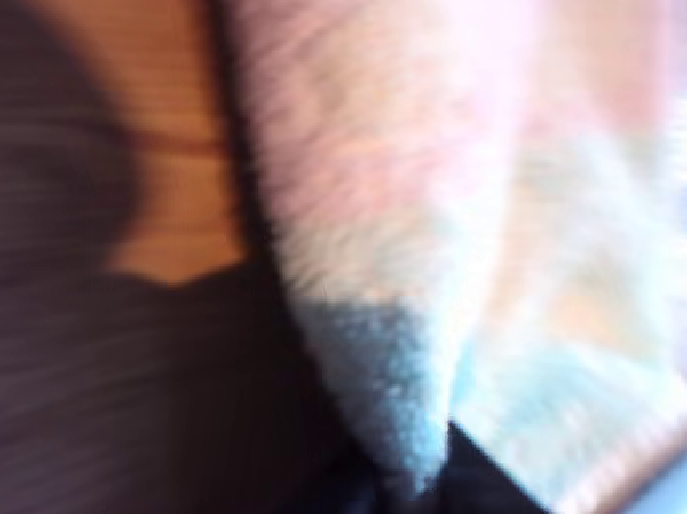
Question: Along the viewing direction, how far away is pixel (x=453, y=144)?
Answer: Approximately 137 mm

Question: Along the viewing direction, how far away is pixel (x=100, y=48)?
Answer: Approximately 101 mm

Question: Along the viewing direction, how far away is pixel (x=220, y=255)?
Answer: Approximately 115 mm

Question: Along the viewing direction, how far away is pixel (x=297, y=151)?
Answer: Approximately 117 mm

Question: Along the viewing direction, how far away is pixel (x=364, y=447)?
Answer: Approximately 109 mm

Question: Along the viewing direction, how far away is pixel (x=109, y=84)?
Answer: Approximately 102 mm

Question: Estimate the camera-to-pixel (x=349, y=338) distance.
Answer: Approximately 110 mm

